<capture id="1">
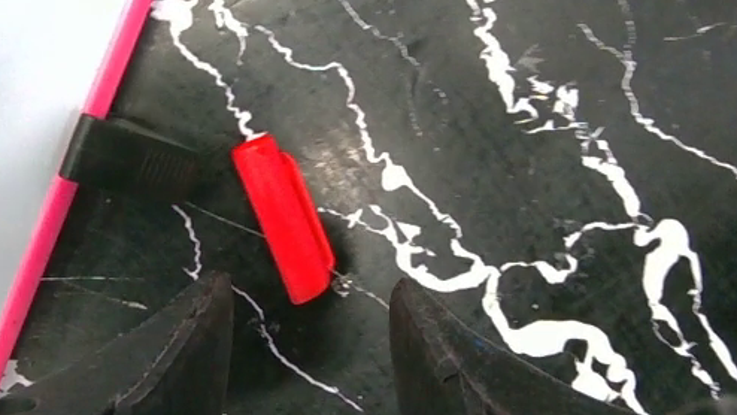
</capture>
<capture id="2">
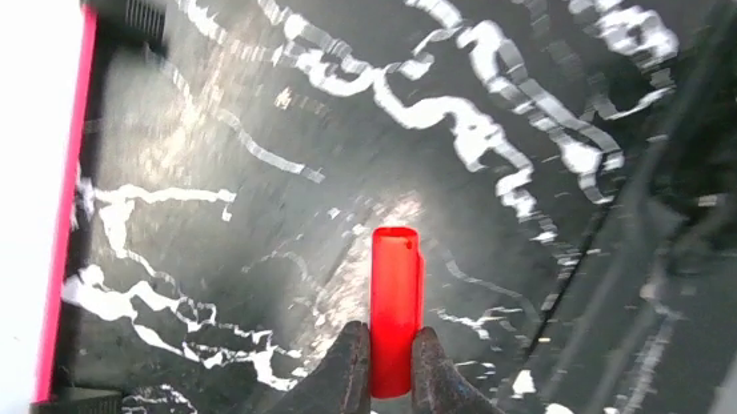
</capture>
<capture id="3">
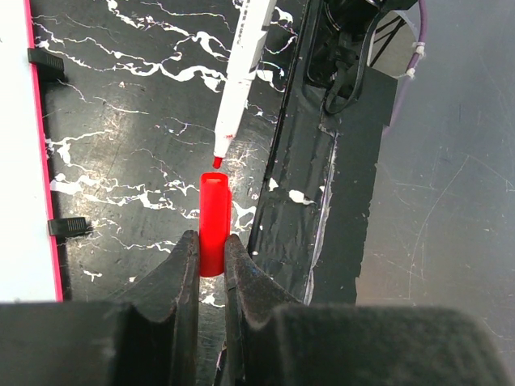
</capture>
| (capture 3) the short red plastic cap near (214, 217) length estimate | 4 cm |
